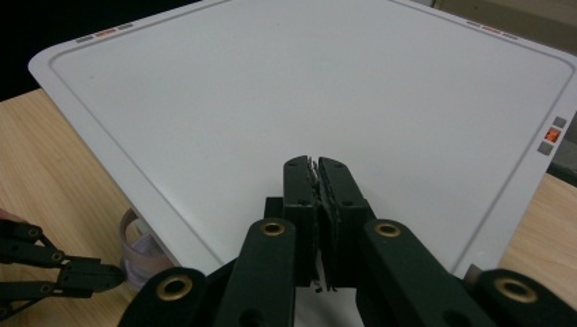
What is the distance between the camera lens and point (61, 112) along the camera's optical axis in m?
0.140

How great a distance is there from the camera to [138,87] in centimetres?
15.6

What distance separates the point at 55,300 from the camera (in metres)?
0.242

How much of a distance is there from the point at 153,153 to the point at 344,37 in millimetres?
147

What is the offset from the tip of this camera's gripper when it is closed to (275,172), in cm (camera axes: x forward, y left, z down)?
(0.5, 1.4, -0.3)

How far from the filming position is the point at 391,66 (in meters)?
0.178

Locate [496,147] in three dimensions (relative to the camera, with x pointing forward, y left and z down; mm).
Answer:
(133, -94, -7)

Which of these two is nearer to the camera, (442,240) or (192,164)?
(442,240)

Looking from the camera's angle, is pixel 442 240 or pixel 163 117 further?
pixel 163 117

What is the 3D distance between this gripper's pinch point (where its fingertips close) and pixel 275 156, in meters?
0.022

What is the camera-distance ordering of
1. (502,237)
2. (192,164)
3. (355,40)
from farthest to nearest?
(355,40)
(192,164)
(502,237)

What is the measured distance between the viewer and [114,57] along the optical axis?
6.86 inches

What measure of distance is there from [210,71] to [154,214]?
0.312ft

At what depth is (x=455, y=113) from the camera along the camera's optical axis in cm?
14.9

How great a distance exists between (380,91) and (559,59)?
0.131 m

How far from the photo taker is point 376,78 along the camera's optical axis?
0.556ft

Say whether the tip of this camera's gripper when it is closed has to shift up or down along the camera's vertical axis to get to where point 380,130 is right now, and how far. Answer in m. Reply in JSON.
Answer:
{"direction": "up", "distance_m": 0.022}

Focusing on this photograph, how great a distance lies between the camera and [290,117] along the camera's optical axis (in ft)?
0.472

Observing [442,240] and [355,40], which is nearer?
[442,240]

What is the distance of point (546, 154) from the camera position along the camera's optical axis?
12.9 cm

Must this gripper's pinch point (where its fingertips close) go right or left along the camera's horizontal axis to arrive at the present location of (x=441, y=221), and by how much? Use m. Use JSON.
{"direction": "right", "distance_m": 0.047}

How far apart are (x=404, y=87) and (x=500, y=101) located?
0.050 m

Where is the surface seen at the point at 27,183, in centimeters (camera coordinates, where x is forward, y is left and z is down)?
(31.8, 28.1, 2.2)

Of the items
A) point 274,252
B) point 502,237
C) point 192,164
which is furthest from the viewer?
point 192,164

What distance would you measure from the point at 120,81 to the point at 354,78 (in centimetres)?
12.9

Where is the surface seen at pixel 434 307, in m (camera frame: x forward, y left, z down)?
(0.047, -0.024, 0.023)

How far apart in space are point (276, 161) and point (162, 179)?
0.046 metres
